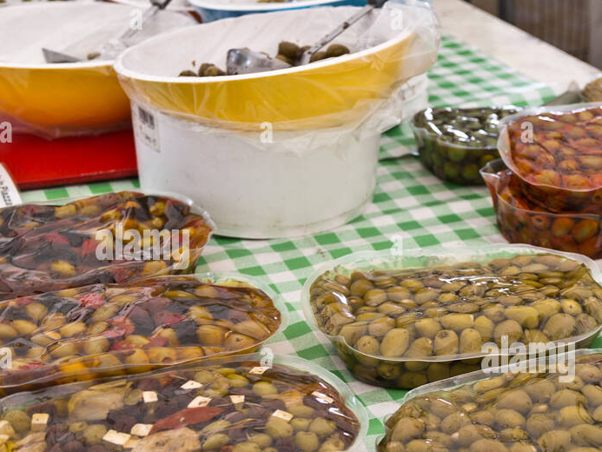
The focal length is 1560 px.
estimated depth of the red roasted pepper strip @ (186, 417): 101 centimeters
